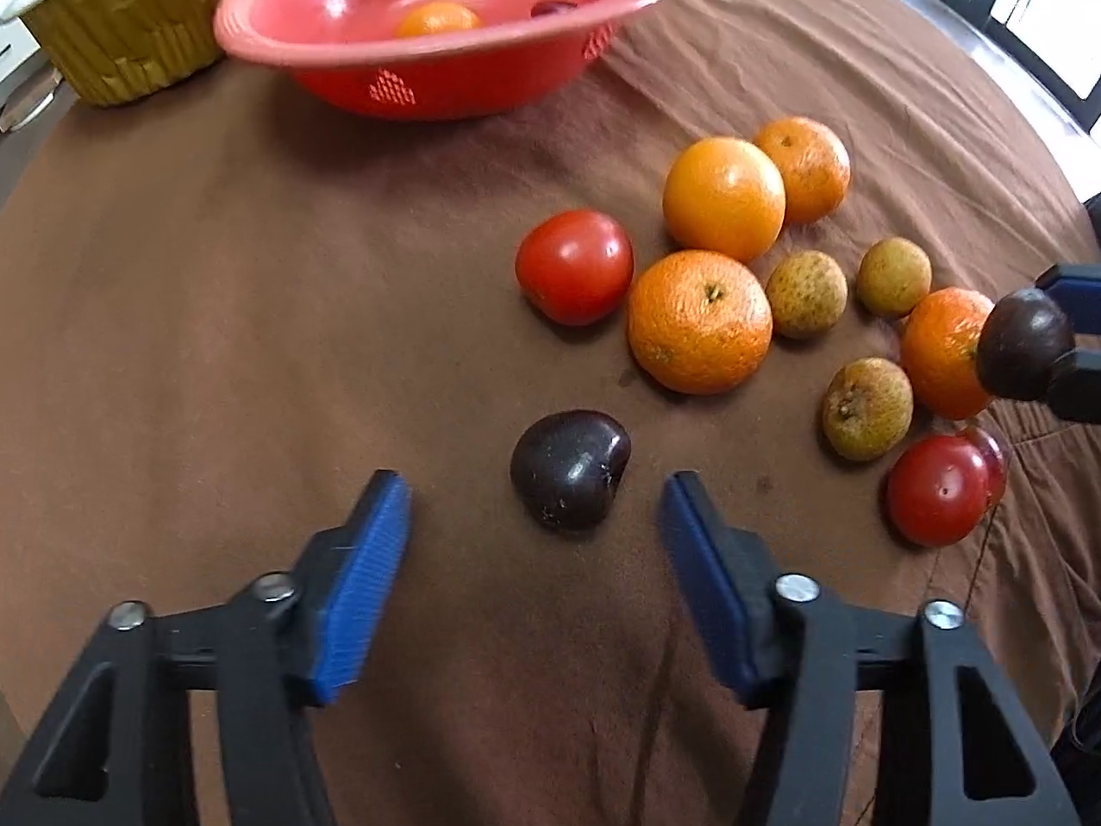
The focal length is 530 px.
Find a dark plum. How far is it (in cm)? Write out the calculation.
Position in the image: (572, 468)
Endpoints: (545, 528), (587, 409)
Span in the image = √((587 − 545)² + (528 − 409)²) = 126 px
True span ≈ 2.9 cm
Depth = focal length × true span ÷ span in the image = 530 × 2.9 ÷ 126 = 12.2 cm
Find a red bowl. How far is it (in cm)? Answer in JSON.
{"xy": [344, 54], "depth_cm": 12.9}
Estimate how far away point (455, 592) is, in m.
0.122
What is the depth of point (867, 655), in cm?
6.0
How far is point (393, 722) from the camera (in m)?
0.107
